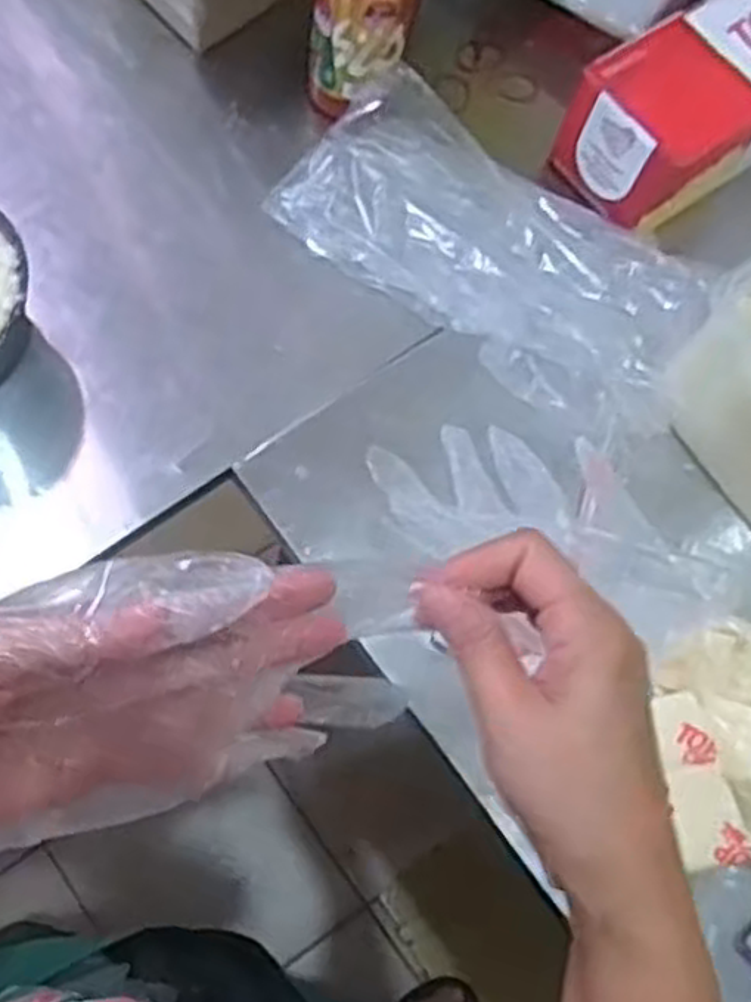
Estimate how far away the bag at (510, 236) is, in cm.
68.6
